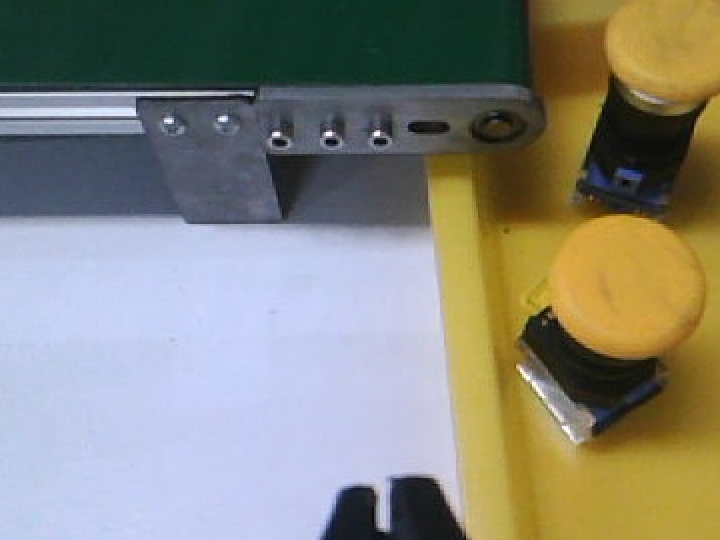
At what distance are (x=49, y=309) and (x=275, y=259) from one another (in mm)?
75

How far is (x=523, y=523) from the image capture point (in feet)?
0.88

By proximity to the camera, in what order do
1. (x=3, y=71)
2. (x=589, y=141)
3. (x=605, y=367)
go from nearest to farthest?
1. (x=605, y=367)
2. (x=3, y=71)
3. (x=589, y=141)

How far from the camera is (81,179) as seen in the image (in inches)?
13.69

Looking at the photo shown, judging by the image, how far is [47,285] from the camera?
12.99 inches

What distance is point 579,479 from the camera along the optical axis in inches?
11.45

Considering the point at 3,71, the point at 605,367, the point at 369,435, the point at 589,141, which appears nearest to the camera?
the point at 605,367

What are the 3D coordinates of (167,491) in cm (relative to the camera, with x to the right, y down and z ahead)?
(-5.8, 6.6, 29.7)

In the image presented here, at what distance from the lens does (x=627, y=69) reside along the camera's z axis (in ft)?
0.87

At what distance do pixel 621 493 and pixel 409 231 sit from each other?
109 millimetres

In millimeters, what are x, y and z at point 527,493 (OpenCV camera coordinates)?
(49, 65, 285)

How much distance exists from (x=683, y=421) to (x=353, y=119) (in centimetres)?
13.5

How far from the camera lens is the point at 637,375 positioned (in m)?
0.27

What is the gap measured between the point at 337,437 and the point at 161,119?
10.8 centimetres

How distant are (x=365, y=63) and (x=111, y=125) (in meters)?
0.08

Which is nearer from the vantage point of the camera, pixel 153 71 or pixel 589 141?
pixel 153 71

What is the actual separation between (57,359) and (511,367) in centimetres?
14.4

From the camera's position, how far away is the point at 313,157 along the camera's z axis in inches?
13.68

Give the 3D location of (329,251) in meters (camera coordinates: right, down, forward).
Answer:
(-0.010, -0.006, 0.331)

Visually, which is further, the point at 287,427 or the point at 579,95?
the point at 579,95

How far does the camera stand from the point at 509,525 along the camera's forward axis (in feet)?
0.85

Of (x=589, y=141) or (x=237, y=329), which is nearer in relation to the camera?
(x=237, y=329)

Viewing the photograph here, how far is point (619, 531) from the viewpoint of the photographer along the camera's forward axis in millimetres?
284
